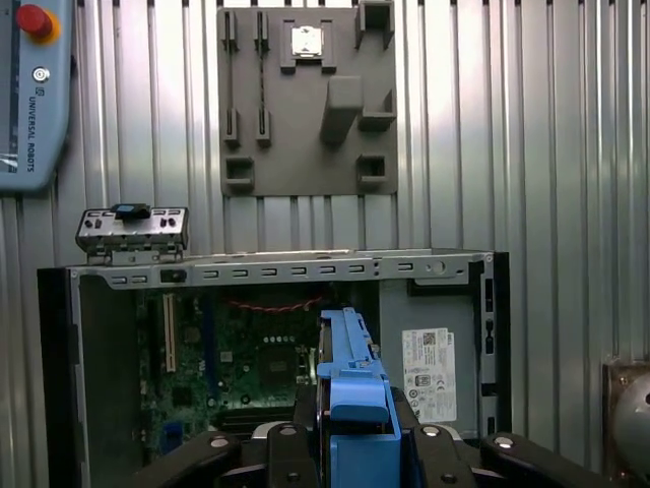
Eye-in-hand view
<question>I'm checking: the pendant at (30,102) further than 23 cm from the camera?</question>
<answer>Yes.</answer>
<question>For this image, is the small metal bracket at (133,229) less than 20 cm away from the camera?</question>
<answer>No.</answer>
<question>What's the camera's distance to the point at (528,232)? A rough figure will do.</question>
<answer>49 cm.</answer>
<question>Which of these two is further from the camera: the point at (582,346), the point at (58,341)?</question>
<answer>The point at (582,346).</answer>
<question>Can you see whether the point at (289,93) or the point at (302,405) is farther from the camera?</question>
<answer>The point at (289,93).</answer>
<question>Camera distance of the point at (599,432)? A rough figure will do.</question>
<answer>50 cm.</answer>
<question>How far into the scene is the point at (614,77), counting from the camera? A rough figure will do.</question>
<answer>49 cm.</answer>
